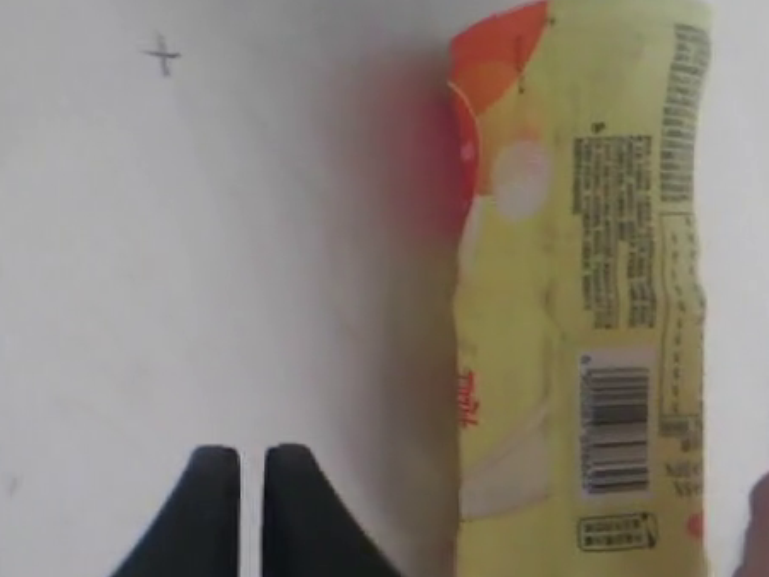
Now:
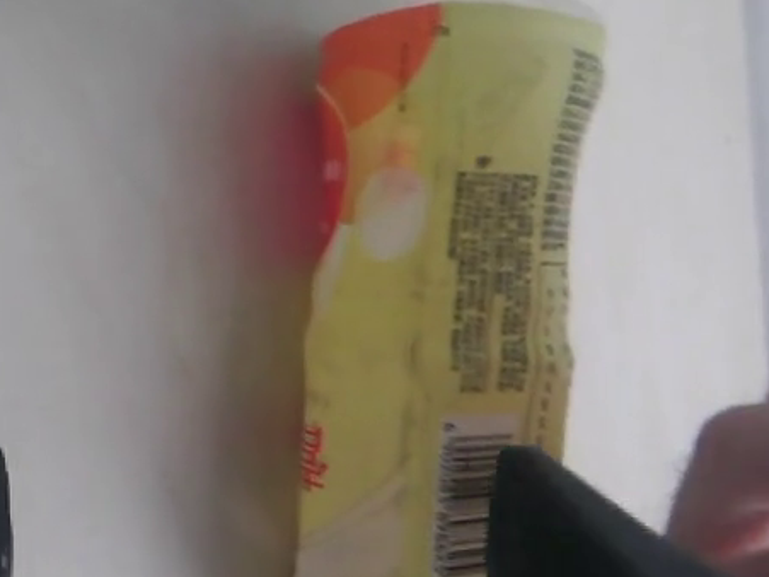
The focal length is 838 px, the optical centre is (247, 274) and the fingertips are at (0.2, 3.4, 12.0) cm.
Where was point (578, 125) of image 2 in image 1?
[688, 89]
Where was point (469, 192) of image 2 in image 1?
[588, 154]
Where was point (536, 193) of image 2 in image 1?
[651, 151]
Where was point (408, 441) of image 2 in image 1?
[549, 375]
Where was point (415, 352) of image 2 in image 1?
[550, 297]
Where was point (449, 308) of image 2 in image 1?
[577, 256]
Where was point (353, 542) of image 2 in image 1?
[507, 467]
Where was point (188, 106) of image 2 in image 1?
[337, 109]
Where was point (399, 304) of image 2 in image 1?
[532, 257]
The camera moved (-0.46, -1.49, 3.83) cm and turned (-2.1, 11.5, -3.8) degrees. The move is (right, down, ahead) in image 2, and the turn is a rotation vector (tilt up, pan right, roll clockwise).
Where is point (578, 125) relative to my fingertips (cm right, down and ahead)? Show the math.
Same point in image 1: (688, 89)
Lens distortion: small
Corrected for the turn = (688, 89) rotated by (2.1, -11.5, 3.8) degrees = (505, 95)
Disparity in x = 505 - 578 = -73 px
Pixels from centre = 505 - 247 = 258 px
Depth = (focal length × move right - pixels from centre × move ahead) / disparity = (838 × (-0.46) - 258 × 3.83) / (-73) = (-385.48 - 988.14) / (-73) = -1373.62 / (-73) = 18.8 cm
Right of the camera = (x - centre x) × depth / focal length = (578 - 247) × 18.8 / 838 = 7.4 cm
Down from the camera = (y - centre y) × depth / focal length = (125 - 274) × 18.8 / 838 = -3.3 cm
Offset = (right, down, depth) - fingertips = (7.4, -3.3, 18.8) - (0.2, 3.4, 12.0) = (7.2, -6.7, 6.8) cm
Between the fingers? no
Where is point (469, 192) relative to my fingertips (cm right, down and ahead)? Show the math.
Same point in image 1: (588, 154)
Lens distortion: small
Corrected for the turn = (588, 154) rotated by (2.1, -11.5, 3.8) degrees = (413, 147)
Disparity in x = 413 - 469 = -56 px
Pixels from centre = 413 - 247 = 166 px
Depth = (focal length × move right - pixels from centre × move ahead) / disparity = (838 × (-0.46) - 166 × 3.83) / (-56) = (-385.48 - 635.78) / (-56) = -1021.26 / (-56) = 18.2 cm
Right of the camera = (x - centre x) × depth / focal length = (469 - 247) × 18.2 / 838 = 4.8 cm
Down from the camera = (y - centre y) × depth / focal length = (192 - 274) × 18.2 / 838 = -1.8 cm
Offset = (right, down, depth) - fingertips = (4.8, -1.8, 18.2) - (0.2, 3.4, 12.0) = (4.6, -5.2, 6.2) cm
Between the fingers? no
